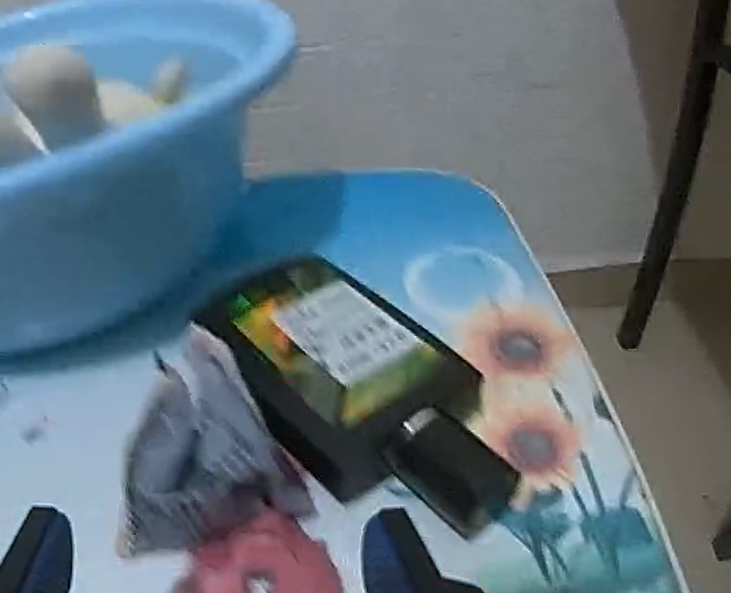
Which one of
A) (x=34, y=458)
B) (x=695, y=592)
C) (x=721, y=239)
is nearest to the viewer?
(x=34, y=458)

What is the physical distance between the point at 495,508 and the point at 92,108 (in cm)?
15.8

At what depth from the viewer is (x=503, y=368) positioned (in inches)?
9.44

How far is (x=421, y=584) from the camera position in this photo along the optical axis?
93mm

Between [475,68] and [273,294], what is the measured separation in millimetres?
679

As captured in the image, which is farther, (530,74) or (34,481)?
(530,74)

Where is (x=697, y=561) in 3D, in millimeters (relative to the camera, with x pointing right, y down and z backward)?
(451, 325, -751)

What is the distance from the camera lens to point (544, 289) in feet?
0.91

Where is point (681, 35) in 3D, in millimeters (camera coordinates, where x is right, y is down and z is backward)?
(454, -359, -813)

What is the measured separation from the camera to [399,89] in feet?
2.71

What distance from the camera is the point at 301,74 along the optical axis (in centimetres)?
79.3

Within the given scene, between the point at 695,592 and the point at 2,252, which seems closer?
the point at 2,252

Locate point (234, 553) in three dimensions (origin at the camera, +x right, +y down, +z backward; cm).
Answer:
(-3.5, 7.3, -17.8)

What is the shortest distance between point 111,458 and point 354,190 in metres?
0.19

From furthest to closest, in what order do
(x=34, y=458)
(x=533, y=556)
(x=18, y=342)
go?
(x=18, y=342), (x=34, y=458), (x=533, y=556)

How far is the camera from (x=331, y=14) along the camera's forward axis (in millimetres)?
749

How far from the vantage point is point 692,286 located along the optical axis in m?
1.12

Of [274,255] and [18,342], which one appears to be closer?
[18,342]

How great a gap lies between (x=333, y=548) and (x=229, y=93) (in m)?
0.14

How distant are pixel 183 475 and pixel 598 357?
3.127 ft

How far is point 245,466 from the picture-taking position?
170mm

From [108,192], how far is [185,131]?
0.110 feet

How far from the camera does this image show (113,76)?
0.34 metres
